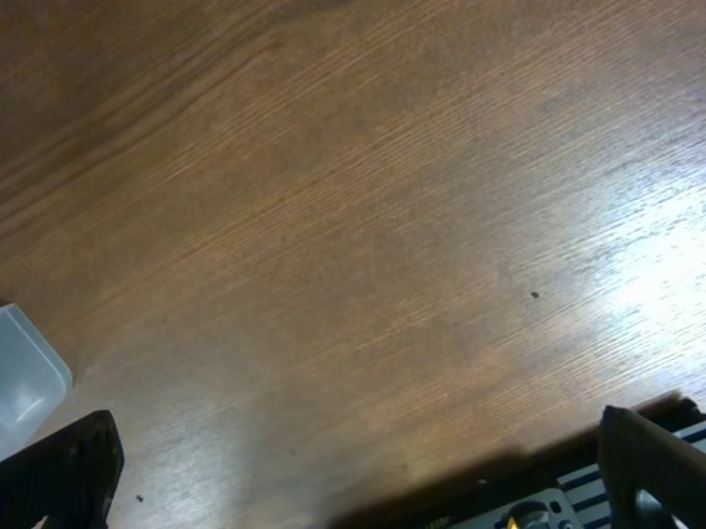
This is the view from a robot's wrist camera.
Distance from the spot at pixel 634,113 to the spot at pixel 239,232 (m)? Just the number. 0.236
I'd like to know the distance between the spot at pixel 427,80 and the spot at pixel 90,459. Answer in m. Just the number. 0.239
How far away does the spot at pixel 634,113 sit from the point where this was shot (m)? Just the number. 0.261
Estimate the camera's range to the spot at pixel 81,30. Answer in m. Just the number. 0.263
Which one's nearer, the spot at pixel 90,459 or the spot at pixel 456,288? spot at pixel 90,459
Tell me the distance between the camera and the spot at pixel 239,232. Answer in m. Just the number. 0.296
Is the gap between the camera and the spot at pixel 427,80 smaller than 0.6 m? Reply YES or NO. YES
